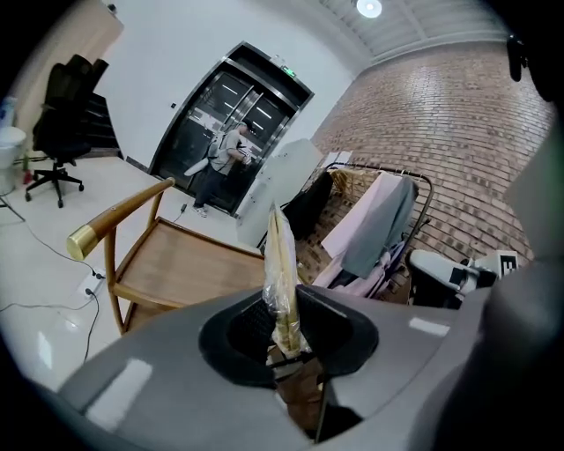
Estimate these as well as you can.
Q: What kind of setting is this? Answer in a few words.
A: An indoor room with a brick-patterned wall
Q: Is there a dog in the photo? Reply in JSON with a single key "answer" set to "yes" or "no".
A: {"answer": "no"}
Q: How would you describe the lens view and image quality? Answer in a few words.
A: Tilted fisheye view, dark corners, slightly soft
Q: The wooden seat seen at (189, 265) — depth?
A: 0.30 meters
